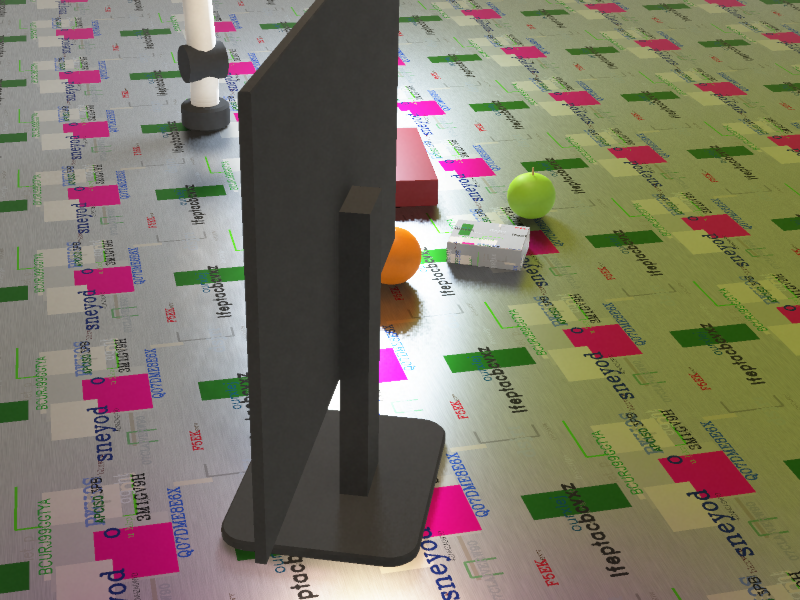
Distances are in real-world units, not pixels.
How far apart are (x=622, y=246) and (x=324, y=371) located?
27.96 inches

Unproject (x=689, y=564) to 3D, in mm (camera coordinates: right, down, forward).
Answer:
(241, 220, 1120)

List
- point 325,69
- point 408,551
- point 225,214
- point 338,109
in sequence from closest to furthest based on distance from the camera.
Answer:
point 325,69, point 338,109, point 408,551, point 225,214

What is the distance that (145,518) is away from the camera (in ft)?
3.814

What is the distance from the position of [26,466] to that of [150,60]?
123.7 centimetres

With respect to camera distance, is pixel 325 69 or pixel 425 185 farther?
pixel 425 185

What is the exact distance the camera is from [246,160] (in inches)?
30.86

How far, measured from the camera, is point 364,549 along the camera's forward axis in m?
1.114

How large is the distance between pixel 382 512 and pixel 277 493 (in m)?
0.243

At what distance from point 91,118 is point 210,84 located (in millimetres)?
205

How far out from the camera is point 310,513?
3.795 ft

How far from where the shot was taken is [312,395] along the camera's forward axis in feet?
3.369

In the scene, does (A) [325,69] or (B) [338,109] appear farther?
(B) [338,109]

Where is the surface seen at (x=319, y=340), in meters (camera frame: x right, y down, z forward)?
(-0.062, 0.031, 1.035)

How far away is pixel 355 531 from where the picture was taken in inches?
44.71

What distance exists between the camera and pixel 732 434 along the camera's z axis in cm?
129.9

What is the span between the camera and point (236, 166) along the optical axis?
1.894 m

